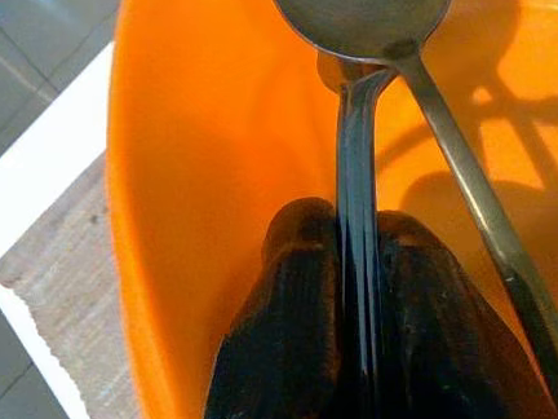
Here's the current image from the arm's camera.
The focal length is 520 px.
depth at the fork located at (x=354, y=203) (cm)	8.5
point-to-point distance point (x=432, y=127)–the fork located at (x=354, y=203) (cm)	2.7
point (x=91, y=237) distance to camera (cm)	19.7
straight-line distance point (x=163, y=25) to point (x=91, y=237) (cm)	10.6
point (x=146, y=212) depth (cm)	10.3
